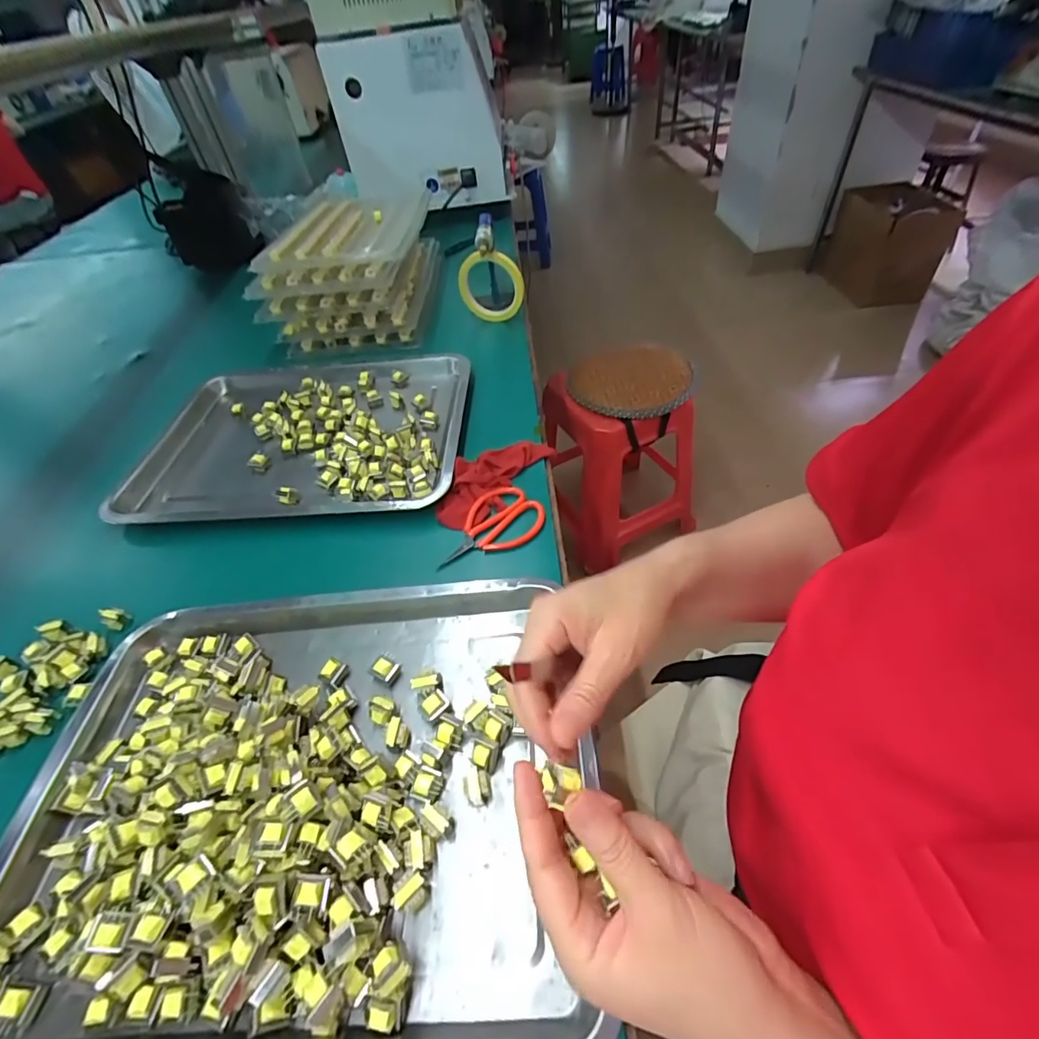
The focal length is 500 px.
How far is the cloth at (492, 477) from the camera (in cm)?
53.0
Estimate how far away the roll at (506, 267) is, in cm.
74.0
